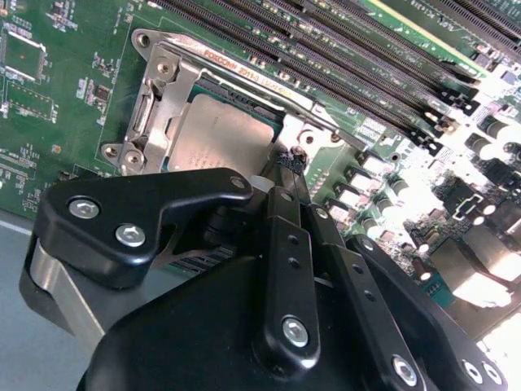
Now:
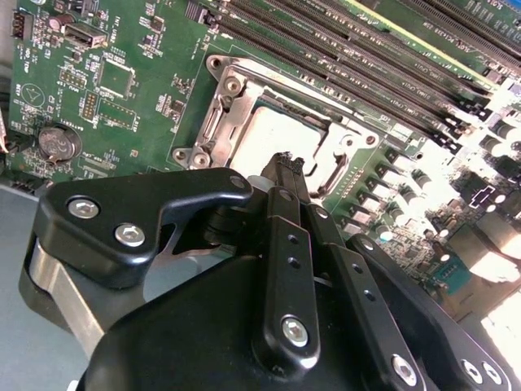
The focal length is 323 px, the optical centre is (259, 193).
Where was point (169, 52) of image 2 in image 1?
[86, 25]
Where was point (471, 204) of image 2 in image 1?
[455, 215]
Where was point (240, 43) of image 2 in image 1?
[171, 15]
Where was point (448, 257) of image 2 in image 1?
[429, 275]
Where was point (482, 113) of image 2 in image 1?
[468, 106]
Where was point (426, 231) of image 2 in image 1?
[404, 245]
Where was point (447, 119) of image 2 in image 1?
[426, 113]
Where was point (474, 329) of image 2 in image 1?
hidden
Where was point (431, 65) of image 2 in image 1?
[406, 46]
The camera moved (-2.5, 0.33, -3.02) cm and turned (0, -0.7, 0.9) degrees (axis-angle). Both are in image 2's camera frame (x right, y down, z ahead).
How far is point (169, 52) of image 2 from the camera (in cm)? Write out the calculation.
In image 1: (86, 25)
Lens distortion: small
With the camera's turn undone = (86, 25) rotated by (0, 0.7, -0.9) degrees = (88, 29)
Disparity in x = 88 - 169 = -81 px
Pixels from centre = 88 - 259 = -171 px
Depth = (focal length × move right - pixels from centre × move ahead) / disparity = (323 × (-2.5) - (-171) × (-3.02)) / (-81) = (-807.5 - 516.42) / (-81) = -1323.92 / (-81) = 16.3 cm
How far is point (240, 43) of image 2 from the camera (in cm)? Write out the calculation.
In image 1: (171, 15)
Lens distortion: small
With the camera's turn undone = (171, 15) rotated by (0, 0.7, -0.9) degrees = (172, 17)
Disparity in x = 172 - 240 = -68 px
Pixels from centre = 172 - 259 = -87 px
Depth = (focal length × move right - pixels from centre × move ahead) / disparity = (323 × (-2.5) - (-87) × (-3.02)) / (-68) = (-807.5 - 262.74) / (-68) = -1070.24 / (-68) = 15.7 cm
